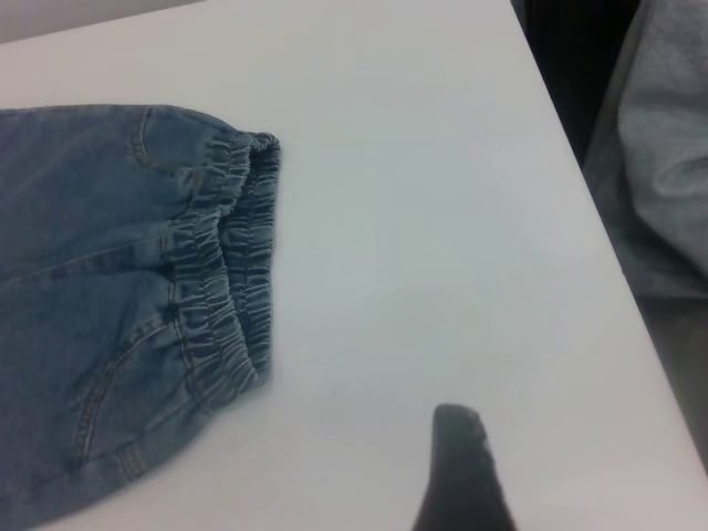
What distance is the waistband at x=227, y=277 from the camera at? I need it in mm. The camera is 473 mm from the waistband at x=227, y=277.
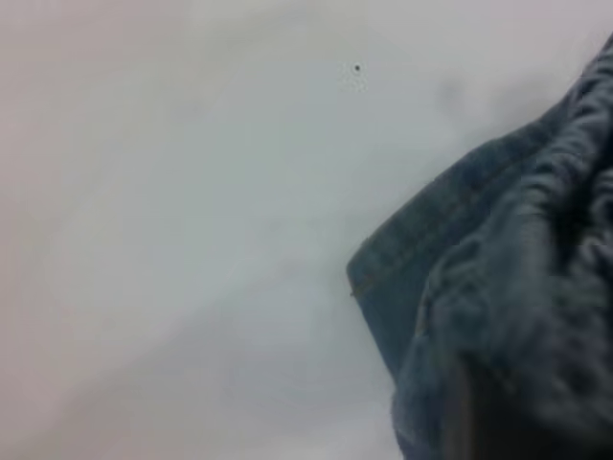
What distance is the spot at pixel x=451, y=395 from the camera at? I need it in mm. The camera is 102 mm from the spot at pixel x=451, y=395.
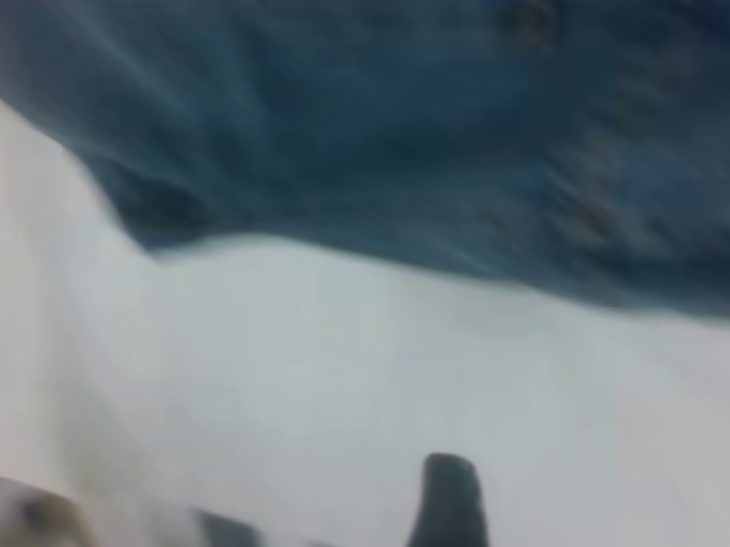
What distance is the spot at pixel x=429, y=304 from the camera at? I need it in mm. The camera is 301 mm from the spot at pixel x=429, y=304.
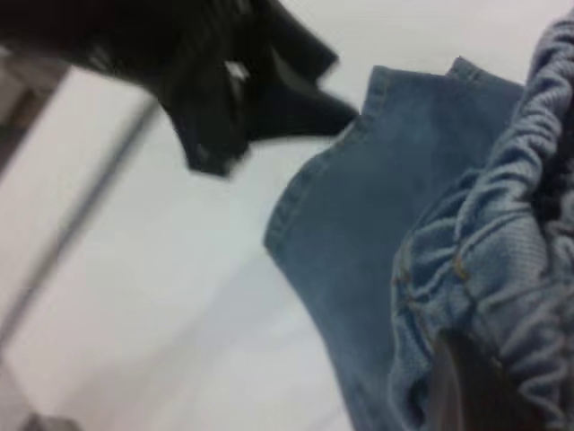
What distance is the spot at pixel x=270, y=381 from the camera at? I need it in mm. The camera is 402 mm from the spot at pixel x=270, y=381.
